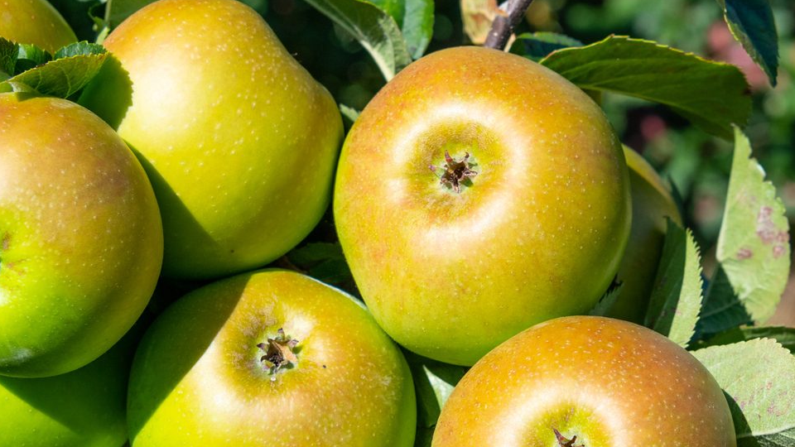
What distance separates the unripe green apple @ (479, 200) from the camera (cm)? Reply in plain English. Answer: The camera is separated from the unripe green apple @ (479, 200) by 41.8 centimetres.
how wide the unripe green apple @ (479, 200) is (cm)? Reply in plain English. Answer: The true width of the unripe green apple @ (479, 200) is 6.9 centimetres.
